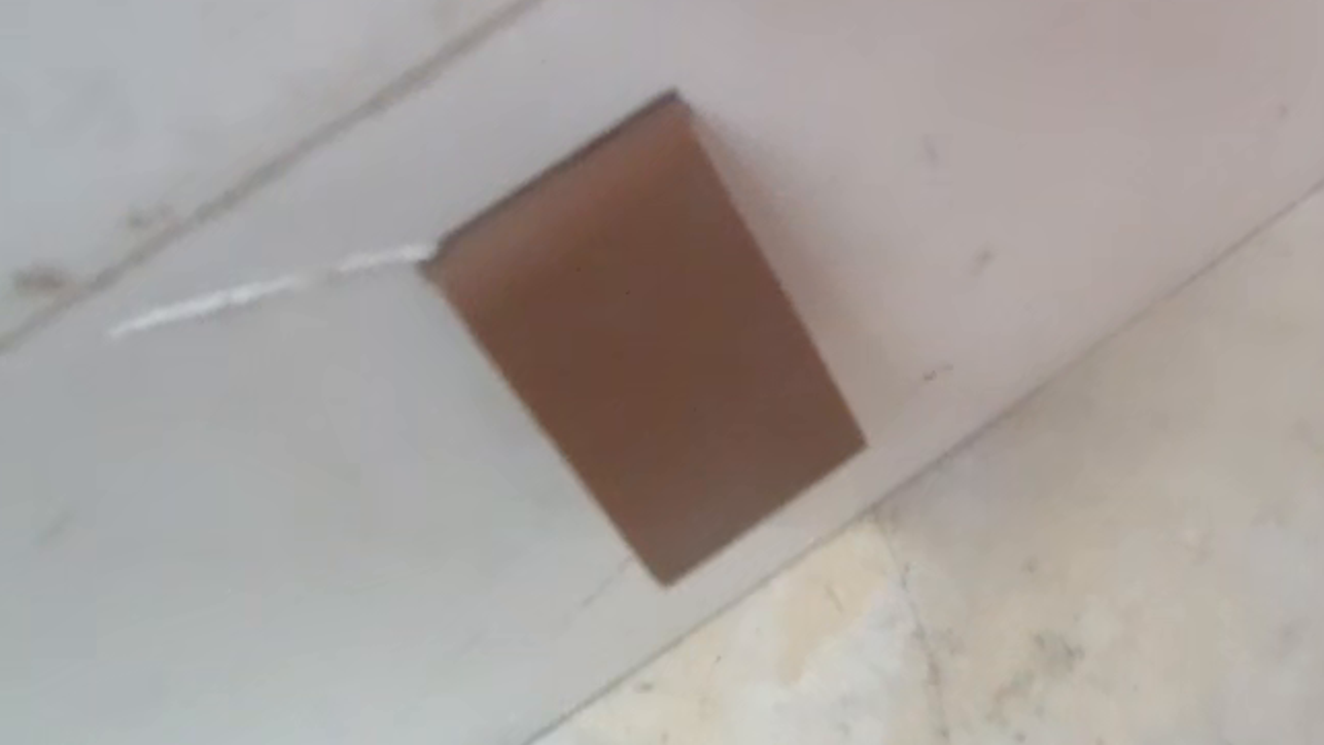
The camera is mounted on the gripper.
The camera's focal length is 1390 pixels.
the lowest handle @ (649, 344) width, estimated ... 2 centimeters
